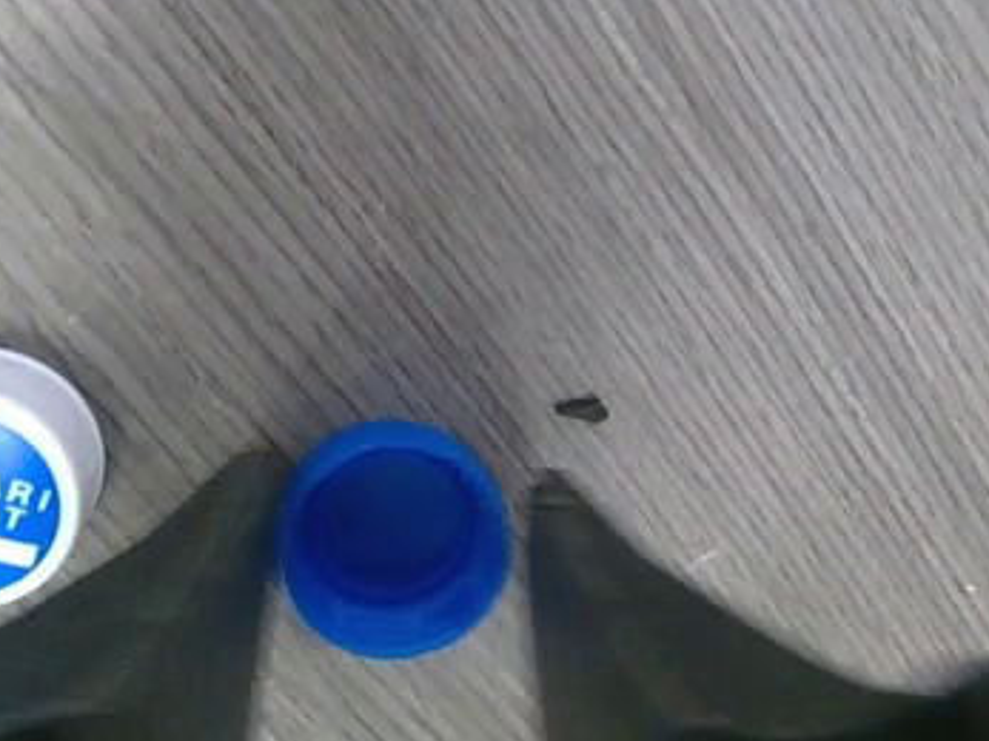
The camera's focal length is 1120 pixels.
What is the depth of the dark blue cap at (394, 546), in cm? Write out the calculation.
True size ≈ 3.1 cm
Edges: (394, 420), (394, 659)
Apparent size = 659 − 420 = 239 px
Depth = focal length × true size / apparent size = 1120 × 3.1 / 239 = 14.5 cm
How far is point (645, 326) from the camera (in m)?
0.15
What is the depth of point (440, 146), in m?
0.14
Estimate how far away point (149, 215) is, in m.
0.14
